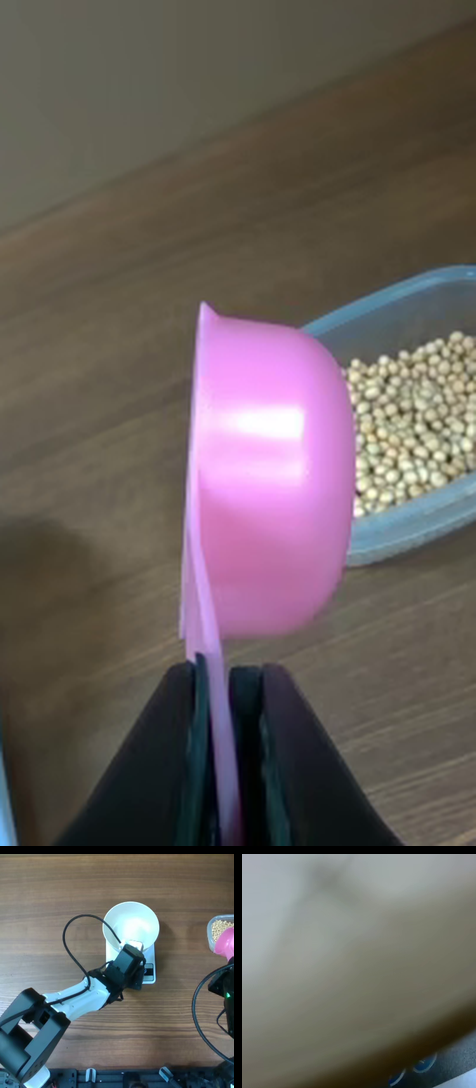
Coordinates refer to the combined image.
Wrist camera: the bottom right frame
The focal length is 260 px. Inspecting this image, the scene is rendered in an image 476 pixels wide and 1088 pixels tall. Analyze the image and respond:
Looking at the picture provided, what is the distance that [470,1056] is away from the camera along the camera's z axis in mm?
110

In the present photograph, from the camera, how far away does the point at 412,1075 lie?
104mm

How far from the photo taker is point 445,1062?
107 mm

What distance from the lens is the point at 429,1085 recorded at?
0.105 m
